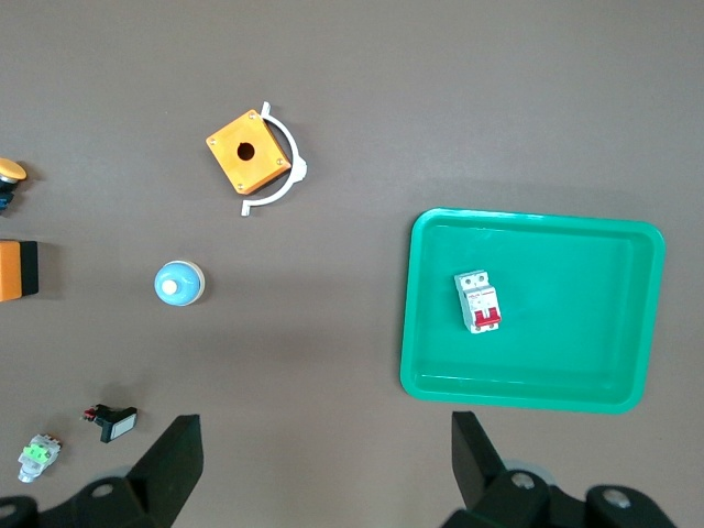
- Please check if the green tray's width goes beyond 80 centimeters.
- No.
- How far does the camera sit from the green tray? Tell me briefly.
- Depth: 57.9 centimeters.
